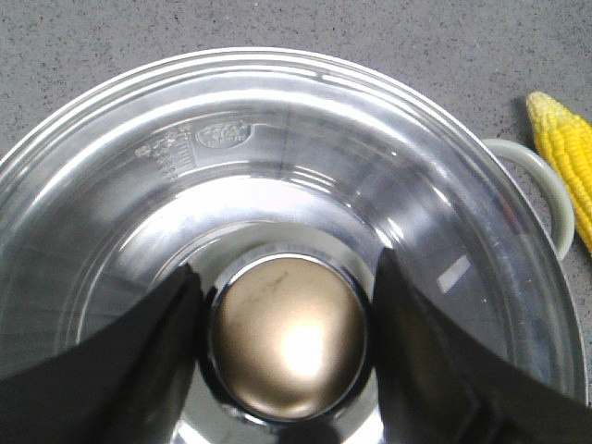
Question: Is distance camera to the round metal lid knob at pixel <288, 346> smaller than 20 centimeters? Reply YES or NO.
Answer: YES

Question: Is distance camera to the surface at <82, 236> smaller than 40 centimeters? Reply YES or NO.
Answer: YES

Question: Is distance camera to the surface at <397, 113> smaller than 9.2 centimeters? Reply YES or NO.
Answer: NO

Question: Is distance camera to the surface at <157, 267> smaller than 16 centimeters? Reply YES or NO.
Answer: NO

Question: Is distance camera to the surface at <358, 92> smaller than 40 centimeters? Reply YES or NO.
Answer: YES

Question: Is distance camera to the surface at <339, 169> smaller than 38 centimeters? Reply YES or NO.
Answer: YES

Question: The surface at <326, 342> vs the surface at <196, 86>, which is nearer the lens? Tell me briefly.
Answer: The surface at <326, 342> is nearer.

